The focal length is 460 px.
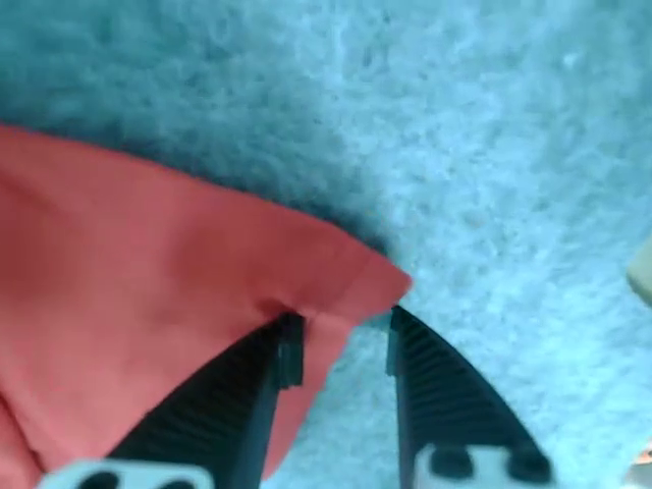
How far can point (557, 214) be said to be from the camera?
10.7cm

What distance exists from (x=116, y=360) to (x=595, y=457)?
0.596 ft

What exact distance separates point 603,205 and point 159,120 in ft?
0.322

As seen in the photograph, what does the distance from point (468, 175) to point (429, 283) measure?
0.106 ft

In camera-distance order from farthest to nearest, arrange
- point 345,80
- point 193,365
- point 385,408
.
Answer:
point 385,408 > point 193,365 > point 345,80

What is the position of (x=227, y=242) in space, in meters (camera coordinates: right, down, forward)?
(-0.022, 0.000, 0.105)

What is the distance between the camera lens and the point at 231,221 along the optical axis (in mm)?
100

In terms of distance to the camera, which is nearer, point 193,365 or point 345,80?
point 345,80

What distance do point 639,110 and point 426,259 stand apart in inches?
2.09

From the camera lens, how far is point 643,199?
4.20 inches

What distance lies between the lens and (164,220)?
9.6 centimetres

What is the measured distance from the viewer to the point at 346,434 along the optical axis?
159 mm

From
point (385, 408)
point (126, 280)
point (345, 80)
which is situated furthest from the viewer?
point (385, 408)

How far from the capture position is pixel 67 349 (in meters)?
0.111

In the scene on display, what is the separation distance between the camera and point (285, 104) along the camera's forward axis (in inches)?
3.31

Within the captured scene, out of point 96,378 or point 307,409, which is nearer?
point 96,378

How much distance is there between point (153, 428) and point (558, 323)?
0.362 ft

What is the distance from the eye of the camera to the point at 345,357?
135 millimetres

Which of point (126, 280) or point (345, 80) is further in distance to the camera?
point (126, 280)

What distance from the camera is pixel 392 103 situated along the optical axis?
0.086 m

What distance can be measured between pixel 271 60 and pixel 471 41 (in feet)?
0.113

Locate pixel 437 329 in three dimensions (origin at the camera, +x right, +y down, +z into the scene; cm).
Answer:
(3.2, 2.4, 13.1)

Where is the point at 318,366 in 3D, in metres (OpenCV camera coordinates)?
(-0.002, 0.034, 0.128)
